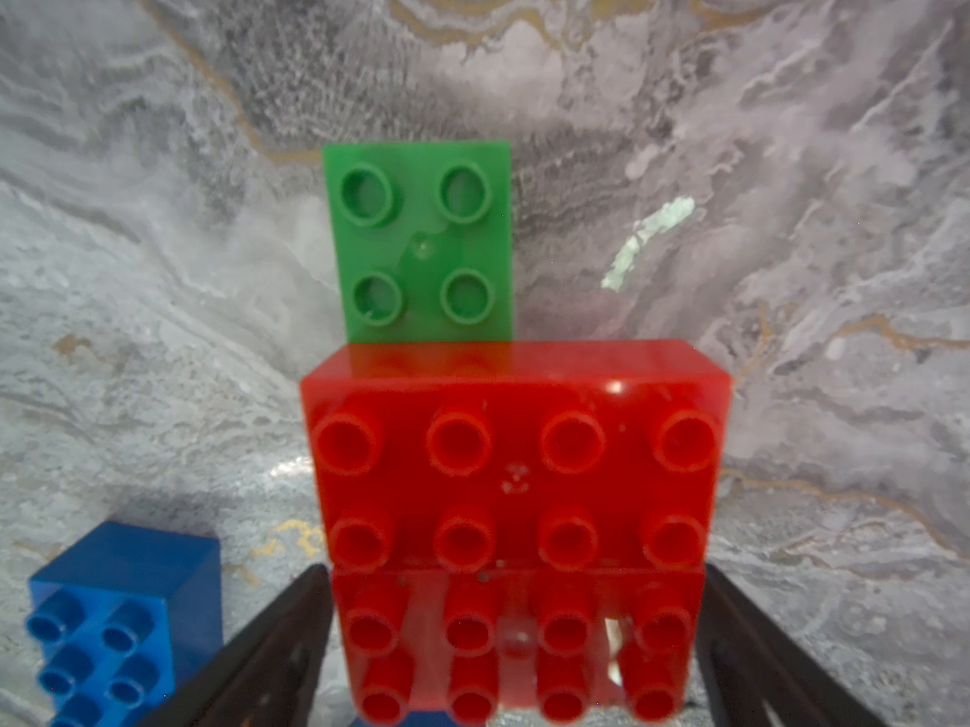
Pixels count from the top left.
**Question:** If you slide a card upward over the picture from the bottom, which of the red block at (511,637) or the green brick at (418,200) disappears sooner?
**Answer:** the red block

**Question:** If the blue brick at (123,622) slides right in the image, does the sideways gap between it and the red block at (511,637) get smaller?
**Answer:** yes

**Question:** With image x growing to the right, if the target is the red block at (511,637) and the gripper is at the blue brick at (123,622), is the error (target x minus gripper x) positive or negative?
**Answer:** positive

